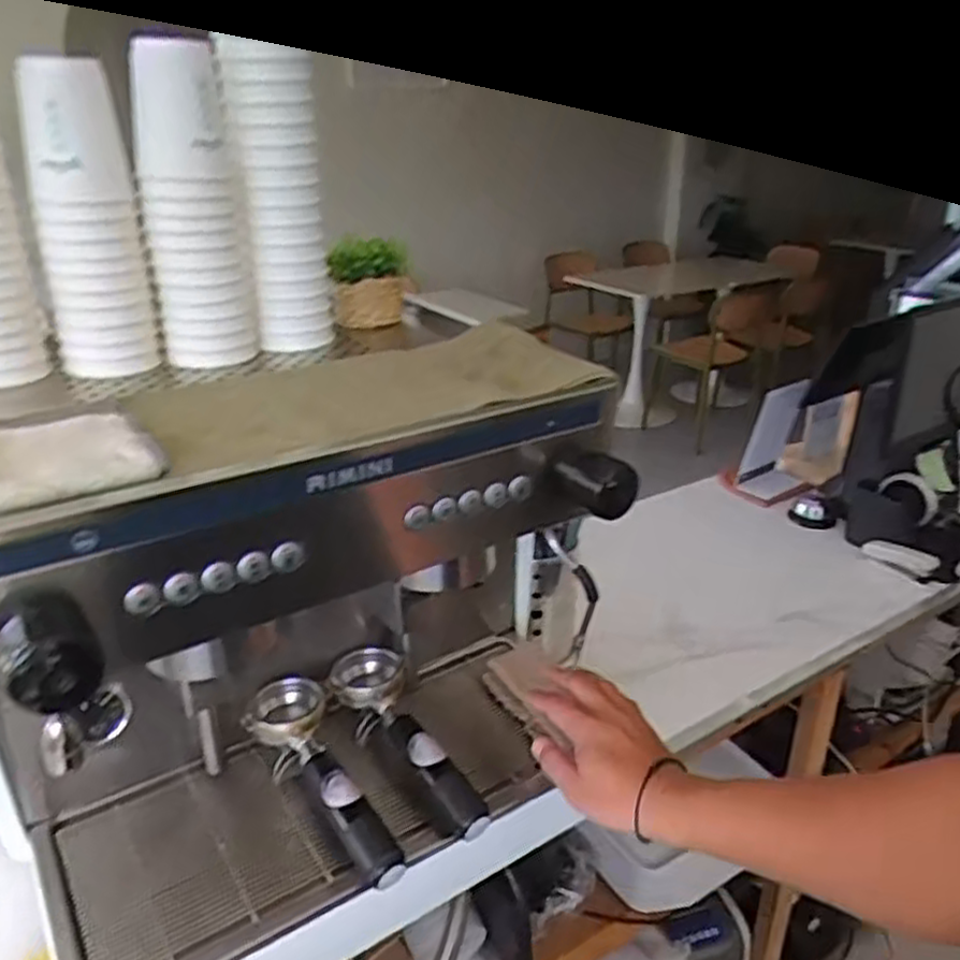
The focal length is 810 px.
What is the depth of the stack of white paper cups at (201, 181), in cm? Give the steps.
Endpoints: (163, 35), (214, 369)
Actual span: about 31.5 cm
Span in the image = sqrt((214 - 163)^2 + (369 - 35)^2) = 338 px
Distance = focal length * actual span / span in the image = 810 * 31.5 / 338 = 75.5 cm
